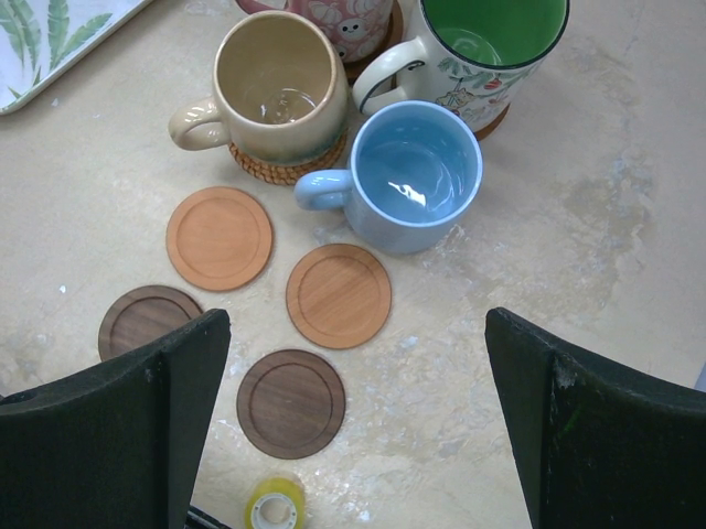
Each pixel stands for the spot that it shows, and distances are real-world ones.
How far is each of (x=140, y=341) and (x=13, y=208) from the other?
0.523 ft

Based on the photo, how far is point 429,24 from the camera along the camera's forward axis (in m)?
0.274

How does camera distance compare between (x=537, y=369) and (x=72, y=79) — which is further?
(x=72, y=79)

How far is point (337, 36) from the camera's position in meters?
0.342

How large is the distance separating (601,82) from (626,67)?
0.030 metres

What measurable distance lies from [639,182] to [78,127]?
0.513 m

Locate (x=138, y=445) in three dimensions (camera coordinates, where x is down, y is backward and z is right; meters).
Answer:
(0.036, -0.089, -0.046)

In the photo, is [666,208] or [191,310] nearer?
[191,310]

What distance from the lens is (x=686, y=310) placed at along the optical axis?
395 mm

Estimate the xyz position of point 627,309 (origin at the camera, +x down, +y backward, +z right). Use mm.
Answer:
(35, -391, 244)

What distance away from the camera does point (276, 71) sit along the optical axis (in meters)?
0.348

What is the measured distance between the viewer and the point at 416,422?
0.370 meters

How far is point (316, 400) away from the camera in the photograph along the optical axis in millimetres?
362

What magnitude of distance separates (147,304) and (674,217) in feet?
1.585

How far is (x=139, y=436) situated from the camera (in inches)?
3.51

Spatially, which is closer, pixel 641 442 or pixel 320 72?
pixel 641 442

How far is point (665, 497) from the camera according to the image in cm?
6.5
